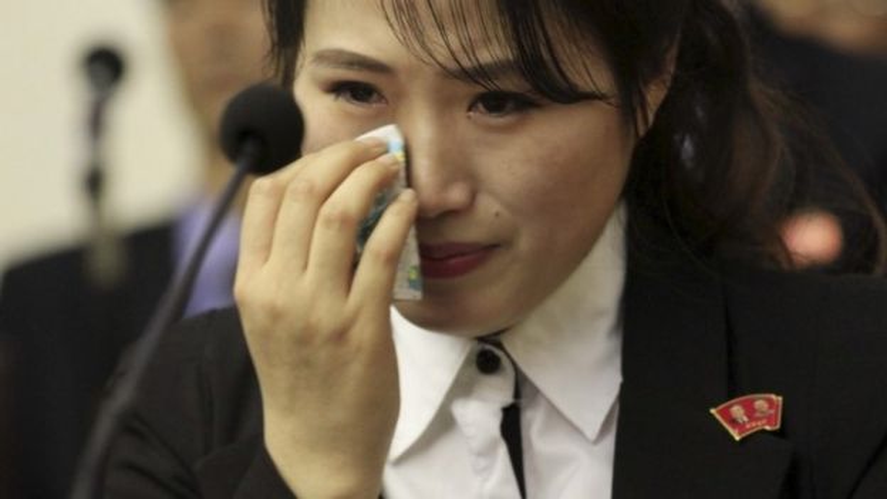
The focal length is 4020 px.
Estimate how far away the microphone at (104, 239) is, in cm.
553.5
